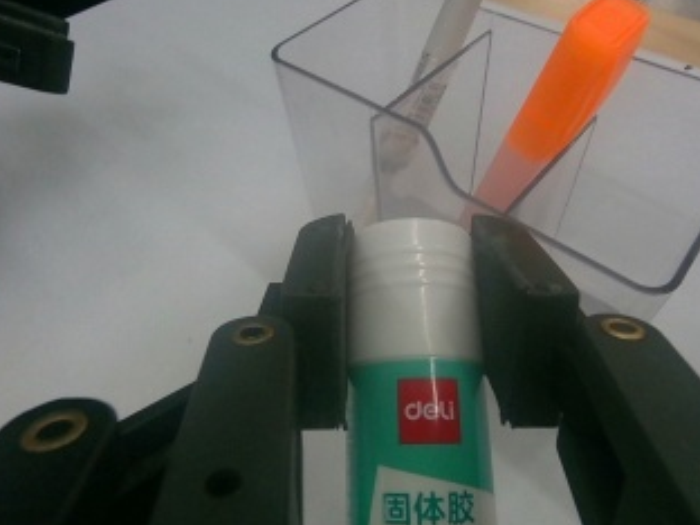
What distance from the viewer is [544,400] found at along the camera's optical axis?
0.259ft

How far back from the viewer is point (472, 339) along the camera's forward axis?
0.087 m

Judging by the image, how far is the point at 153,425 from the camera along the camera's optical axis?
0.221 ft

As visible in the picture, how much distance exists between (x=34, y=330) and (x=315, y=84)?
0.170m

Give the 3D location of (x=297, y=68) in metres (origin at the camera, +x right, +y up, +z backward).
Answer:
(-0.015, 0.056, -0.141)

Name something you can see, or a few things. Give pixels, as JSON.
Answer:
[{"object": "clear divided holder", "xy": [683, 160]}]

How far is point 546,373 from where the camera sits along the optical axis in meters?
0.077

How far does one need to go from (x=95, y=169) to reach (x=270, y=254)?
0.421ft

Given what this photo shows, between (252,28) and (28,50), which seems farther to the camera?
(252,28)

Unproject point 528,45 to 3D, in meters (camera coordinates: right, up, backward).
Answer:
(0.056, 0.068, -0.149)

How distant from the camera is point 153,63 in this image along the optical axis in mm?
350

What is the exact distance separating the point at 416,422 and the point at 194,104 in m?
0.290

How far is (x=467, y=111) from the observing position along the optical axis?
0.569ft

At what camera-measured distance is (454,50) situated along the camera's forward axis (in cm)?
15.7

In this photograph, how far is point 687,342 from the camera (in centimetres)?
18.5

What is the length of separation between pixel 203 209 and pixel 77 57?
0.670 feet

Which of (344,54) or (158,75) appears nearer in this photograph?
(344,54)

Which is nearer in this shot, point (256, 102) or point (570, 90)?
point (570, 90)
